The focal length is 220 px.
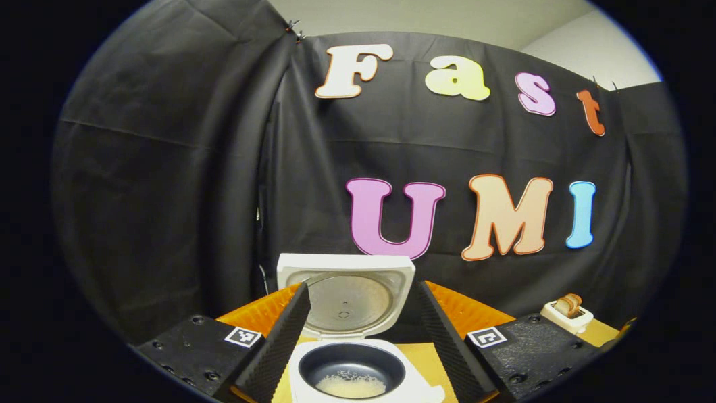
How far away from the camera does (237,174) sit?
0.539m

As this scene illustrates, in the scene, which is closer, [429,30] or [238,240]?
[238,240]

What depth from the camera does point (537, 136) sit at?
509 mm

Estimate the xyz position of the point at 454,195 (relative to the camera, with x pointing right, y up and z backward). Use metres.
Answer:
(0.279, 0.016, -0.584)

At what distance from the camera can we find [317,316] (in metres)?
0.363

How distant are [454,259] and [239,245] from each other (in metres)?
0.635

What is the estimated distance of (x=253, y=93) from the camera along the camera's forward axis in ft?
1.819

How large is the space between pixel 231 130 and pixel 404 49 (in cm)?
70.2

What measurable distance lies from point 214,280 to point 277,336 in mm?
535

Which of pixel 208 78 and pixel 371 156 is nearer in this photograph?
pixel 208 78

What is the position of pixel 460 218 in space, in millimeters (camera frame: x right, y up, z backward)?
(298, -58, -581)

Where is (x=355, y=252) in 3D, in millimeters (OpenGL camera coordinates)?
(-8, -182, -661)

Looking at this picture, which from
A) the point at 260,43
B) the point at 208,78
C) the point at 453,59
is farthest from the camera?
the point at 453,59

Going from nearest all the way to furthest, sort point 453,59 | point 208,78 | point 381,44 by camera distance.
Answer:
1. point 208,78
2. point 453,59
3. point 381,44

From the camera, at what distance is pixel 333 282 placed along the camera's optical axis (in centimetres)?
33.0

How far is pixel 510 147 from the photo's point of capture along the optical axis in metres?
0.537

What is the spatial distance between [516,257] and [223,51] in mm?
1108

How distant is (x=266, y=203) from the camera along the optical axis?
25.03 inches

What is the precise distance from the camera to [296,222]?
0.659m

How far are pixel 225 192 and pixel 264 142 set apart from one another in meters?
0.231

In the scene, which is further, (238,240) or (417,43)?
(417,43)

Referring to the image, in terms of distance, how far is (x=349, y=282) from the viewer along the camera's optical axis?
0.336 m

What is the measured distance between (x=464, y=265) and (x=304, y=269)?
0.509 metres
